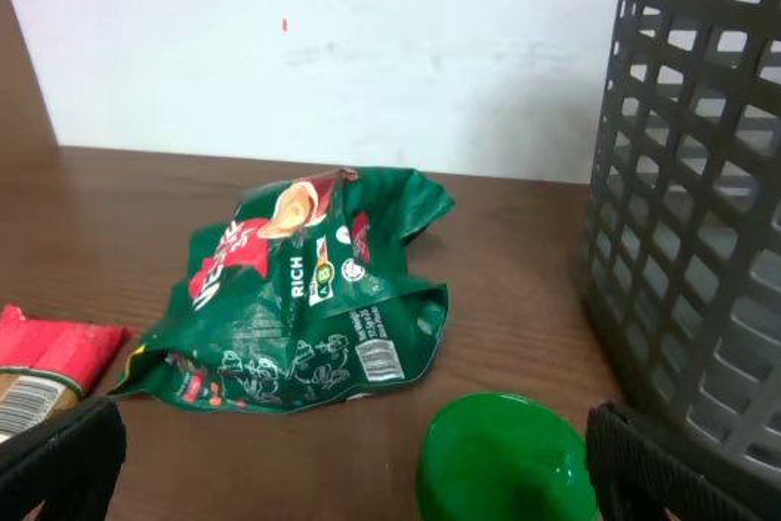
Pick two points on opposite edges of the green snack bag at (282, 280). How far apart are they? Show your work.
True size ≈ 16.1 cm
Edge pixels: (279, 412), (286, 182)
Apparent size = √((286 − 279)² + (412 − 182)²) = 230 px
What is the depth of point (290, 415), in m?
0.300
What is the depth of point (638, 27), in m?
0.266
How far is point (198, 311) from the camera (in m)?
0.288
